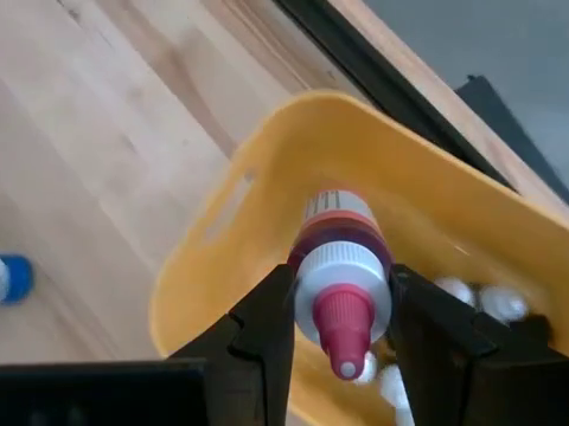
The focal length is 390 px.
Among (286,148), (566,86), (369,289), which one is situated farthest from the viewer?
(566,86)

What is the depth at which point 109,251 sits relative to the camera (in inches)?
10.38

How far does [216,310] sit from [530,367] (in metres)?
0.199

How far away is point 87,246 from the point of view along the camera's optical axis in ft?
0.873

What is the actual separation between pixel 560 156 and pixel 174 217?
113.8cm

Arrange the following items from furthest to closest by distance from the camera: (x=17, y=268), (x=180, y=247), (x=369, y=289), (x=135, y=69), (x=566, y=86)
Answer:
(x=566, y=86) > (x=135, y=69) > (x=17, y=268) > (x=180, y=247) > (x=369, y=289)

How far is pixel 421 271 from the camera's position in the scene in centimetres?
23.1

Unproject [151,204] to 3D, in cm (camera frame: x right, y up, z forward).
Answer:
(-8.9, 0.6, 26.4)

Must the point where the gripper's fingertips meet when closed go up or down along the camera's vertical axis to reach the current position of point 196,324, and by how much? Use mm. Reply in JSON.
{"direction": "down", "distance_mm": 39}

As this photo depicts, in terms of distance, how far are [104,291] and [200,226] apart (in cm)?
12.3

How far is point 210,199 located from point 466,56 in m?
1.155

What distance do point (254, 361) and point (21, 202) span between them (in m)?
0.283

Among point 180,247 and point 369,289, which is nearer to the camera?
point 369,289

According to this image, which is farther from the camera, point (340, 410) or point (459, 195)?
point (340, 410)

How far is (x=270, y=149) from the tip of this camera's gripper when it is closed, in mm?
102

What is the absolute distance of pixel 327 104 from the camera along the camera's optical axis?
178mm

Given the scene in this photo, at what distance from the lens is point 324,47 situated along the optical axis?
260mm

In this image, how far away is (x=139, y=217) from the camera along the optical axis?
264mm

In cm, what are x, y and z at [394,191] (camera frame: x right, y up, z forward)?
(6.6, 1.3, 22.7)

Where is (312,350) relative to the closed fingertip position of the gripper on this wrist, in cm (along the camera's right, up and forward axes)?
(0.0, -6.6, 12.7)

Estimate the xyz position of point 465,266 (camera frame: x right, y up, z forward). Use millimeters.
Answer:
(111, -33, 228)

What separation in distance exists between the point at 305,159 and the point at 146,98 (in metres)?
0.128

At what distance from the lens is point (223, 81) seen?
0.268 metres

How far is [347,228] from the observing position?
0.116 meters

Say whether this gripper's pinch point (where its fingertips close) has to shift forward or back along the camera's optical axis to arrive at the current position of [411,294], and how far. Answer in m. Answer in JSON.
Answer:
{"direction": "back", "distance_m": 0.026}

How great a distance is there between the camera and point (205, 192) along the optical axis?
0.260 m
